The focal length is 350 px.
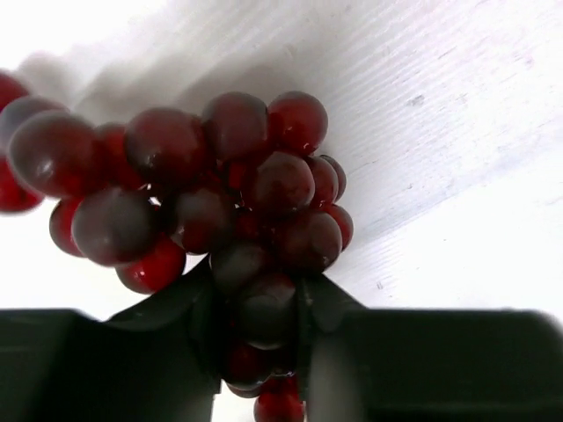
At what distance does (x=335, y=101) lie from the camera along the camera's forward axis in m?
0.138

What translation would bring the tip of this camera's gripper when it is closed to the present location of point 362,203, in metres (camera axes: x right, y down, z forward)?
(0.050, -0.022, 0.024)

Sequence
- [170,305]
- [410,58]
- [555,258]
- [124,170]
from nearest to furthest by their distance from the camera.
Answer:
[170,305]
[124,170]
[410,58]
[555,258]

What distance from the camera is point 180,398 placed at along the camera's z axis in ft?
0.226

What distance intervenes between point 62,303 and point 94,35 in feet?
0.570

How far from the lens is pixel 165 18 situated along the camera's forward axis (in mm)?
116

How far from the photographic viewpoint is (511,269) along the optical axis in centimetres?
21.3

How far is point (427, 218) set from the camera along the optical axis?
0.596 ft

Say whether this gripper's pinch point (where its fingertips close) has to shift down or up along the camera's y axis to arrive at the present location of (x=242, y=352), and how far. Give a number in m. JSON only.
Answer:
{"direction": "down", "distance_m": 0.025}

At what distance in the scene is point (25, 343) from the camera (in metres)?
0.032

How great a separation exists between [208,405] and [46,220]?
0.138 m

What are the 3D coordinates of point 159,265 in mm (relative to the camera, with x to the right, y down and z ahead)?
(-36, 16, 107)

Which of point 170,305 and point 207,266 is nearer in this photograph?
point 170,305

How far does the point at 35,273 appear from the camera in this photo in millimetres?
200

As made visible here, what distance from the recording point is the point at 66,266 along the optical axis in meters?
0.197

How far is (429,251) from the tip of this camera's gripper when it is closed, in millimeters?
107

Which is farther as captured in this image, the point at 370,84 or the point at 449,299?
the point at 449,299

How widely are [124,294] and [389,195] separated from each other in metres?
0.168

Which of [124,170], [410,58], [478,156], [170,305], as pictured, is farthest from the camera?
[478,156]

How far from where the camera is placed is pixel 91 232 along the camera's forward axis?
0.092 meters

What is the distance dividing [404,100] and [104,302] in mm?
209

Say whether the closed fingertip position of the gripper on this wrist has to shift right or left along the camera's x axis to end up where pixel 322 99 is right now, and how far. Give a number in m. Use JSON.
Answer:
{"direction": "right", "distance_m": 0.024}

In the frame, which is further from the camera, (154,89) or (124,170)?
(154,89)

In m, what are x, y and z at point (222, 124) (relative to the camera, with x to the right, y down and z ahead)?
(-0.016, -0.027, 0.103)

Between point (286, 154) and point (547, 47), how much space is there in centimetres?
10.8

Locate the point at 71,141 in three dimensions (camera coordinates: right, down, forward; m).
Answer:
(-0.053, -0.019, 0.090)

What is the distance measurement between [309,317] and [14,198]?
0.343 feet
